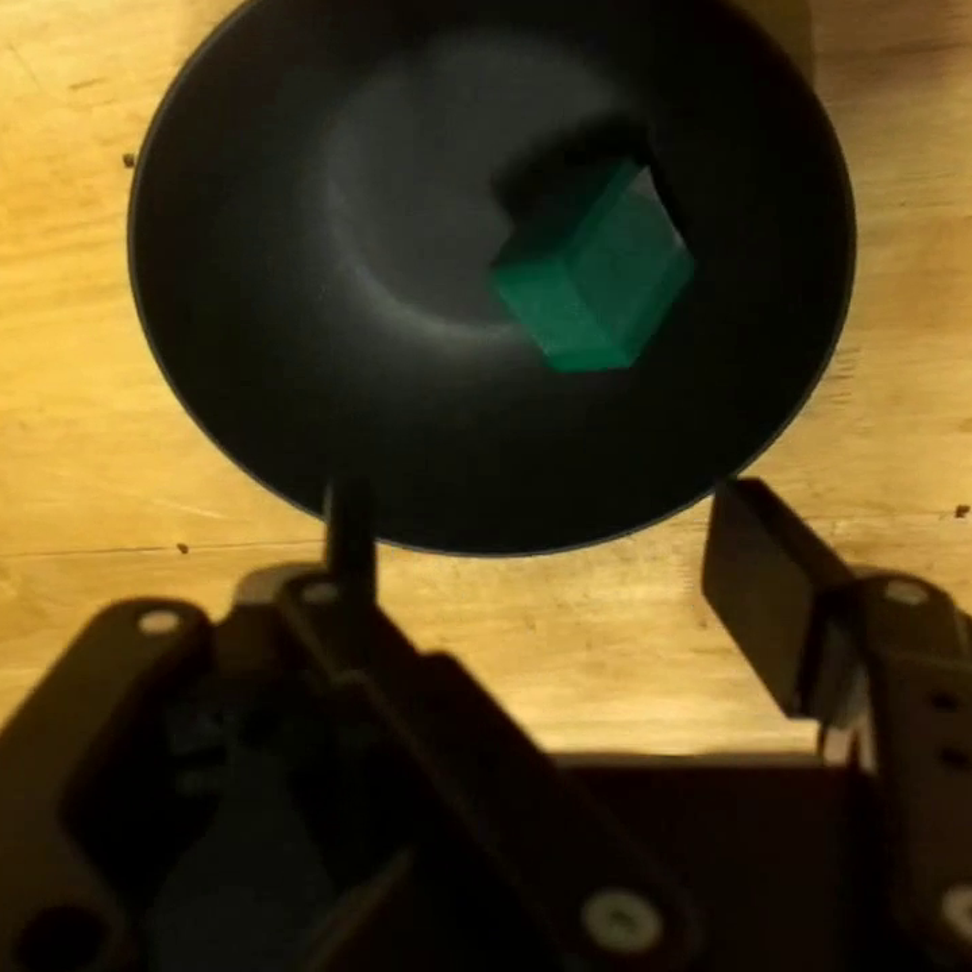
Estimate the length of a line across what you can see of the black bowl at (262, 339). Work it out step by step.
True size: about 17.9 cm
Opposite edges: (131, 278), (852, 278)
Apparent size = 852 - 131 = 721 px
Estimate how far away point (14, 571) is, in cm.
42.9
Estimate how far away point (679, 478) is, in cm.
26.6
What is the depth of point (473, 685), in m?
0.099
